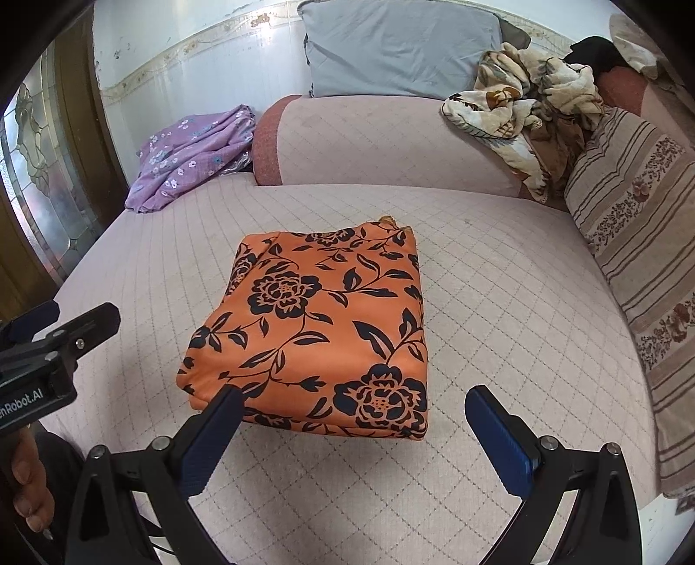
Input: Checking: how far is point (527,353) from my camera right now? A rough figure will do.
Output: 0.29 metres, roughly.
Input: What's the camera depth reading for point (302,498)? A rough figure will do.
Output: Depth: 0.19 metres.
Input: Estimate the camera's range to point (145,353). A rough figure will do.
Output: It's about 0.29 metres away.
Input: Quick check: how far is point (302,498) from point (142,431)? A rough figure will do.
Output: Approximately 0.21 metres.
